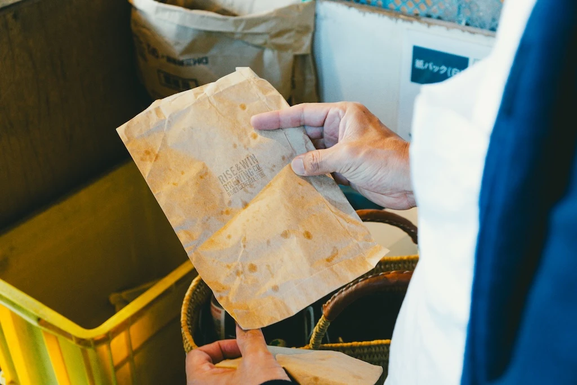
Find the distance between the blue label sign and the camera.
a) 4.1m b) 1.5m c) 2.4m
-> b) 1.5m
